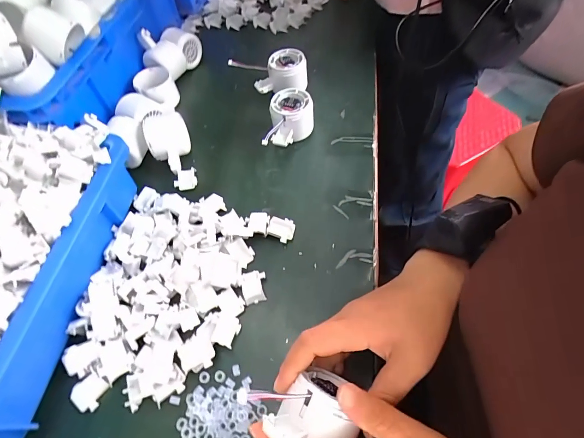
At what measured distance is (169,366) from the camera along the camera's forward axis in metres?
0.308

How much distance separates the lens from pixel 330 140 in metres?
0.459

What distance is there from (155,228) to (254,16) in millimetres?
502

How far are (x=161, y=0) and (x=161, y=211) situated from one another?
1.418 ft

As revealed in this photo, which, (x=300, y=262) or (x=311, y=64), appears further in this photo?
(x=311, y=64)

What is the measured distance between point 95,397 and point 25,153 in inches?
9.70

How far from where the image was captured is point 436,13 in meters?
0.488

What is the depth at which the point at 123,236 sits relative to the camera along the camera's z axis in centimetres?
37.3

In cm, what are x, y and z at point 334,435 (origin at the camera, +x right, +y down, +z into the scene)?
(2.8, 14.3, 21.1)

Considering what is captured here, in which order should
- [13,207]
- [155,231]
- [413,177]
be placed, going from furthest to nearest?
1. [413,177]
2. [155,231]
3. [13,207]

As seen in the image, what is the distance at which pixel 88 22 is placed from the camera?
438 mm

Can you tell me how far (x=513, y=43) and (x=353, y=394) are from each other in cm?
56.5

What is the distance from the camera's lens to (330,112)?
53.9cm

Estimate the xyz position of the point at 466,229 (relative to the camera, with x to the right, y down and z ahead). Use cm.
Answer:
(13.1, 0.8, 24.2)

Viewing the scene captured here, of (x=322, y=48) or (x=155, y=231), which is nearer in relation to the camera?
(x=155, y=231)

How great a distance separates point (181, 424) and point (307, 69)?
1.628 feet

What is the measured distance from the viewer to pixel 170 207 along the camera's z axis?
39.4cm

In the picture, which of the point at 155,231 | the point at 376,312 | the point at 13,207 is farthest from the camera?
the point at 155,231

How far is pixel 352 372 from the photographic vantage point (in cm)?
27.3

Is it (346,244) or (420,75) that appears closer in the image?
(346,244)

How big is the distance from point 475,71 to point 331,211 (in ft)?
1.271

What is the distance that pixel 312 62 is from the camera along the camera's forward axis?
53.6 centimetres

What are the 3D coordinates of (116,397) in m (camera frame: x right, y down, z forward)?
(-0.164, 0.166, 0.299)
